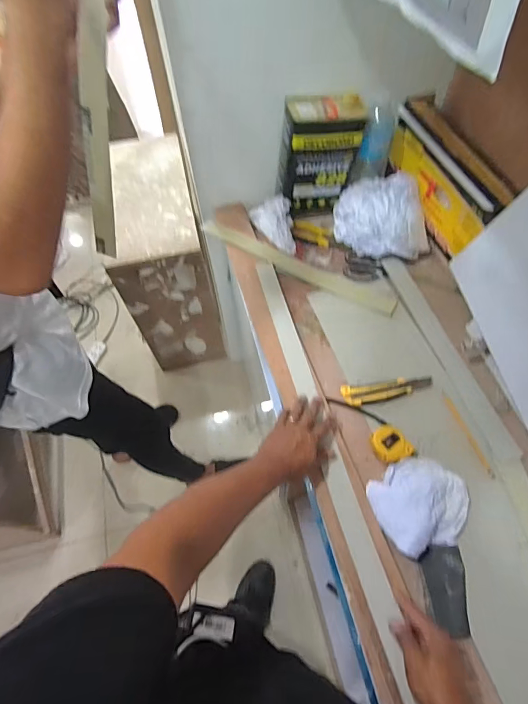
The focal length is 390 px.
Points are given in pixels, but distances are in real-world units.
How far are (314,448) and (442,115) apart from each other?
0.811 m

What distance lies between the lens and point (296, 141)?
2.707 feet

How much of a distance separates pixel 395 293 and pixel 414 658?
2.151 feet

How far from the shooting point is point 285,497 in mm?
1321

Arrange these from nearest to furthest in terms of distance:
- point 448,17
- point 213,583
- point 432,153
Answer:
point 448,17 → point 432,153 → point 213,583

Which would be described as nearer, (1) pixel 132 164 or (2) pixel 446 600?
(2) pixel 446 600

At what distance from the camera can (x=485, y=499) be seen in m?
0.685

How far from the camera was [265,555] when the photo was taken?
1.359 m

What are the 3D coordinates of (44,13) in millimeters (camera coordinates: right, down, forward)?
(-210, -325, 377)

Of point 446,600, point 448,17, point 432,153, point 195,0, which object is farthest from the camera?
point 432,153

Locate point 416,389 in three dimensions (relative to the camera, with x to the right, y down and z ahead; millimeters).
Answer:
(297, 73, 767)

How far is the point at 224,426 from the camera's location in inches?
61.84

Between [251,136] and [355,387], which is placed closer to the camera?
[355,387]

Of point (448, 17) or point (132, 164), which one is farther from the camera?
point (132, 164)

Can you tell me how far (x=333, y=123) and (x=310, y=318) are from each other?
0.404 m

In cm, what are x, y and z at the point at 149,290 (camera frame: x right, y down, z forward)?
(-37.1, -20.0, 127.8)

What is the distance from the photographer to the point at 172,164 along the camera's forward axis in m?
1.407

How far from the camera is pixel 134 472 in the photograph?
147.8 cm

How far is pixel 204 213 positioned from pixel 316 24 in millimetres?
465

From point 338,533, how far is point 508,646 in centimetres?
29.5

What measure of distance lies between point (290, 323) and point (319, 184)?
352mm

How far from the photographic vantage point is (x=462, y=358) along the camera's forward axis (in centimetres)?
80.1

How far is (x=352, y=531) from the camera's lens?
632mm
